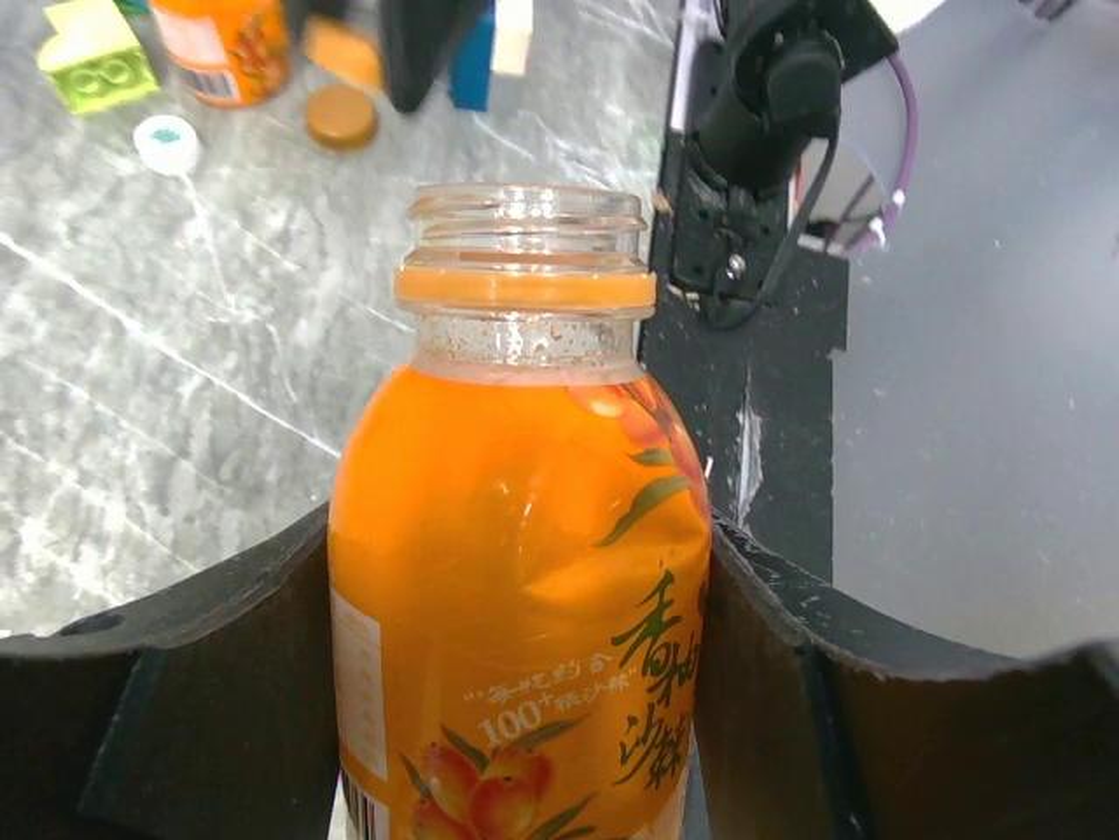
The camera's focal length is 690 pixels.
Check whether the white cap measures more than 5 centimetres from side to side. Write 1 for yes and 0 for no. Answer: 0
